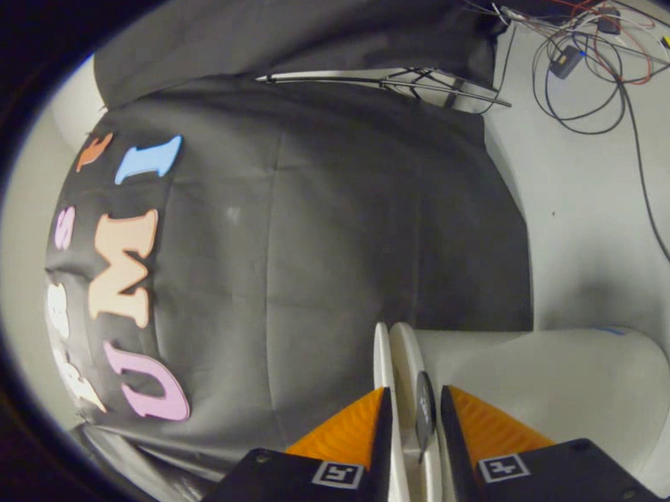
(1) I want to know how far the point at column 411, row 244 is from the point at column 442, row 111. Give it in centimetres.
Solution: 47.4 centimetres
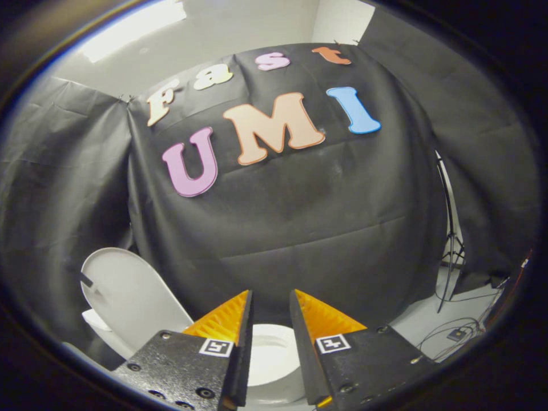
(2) I want to know how far the point at column 351, row 164 is from the point at column 335, row 236. Give it in centimetres.
Solution: 31.8 centimetres
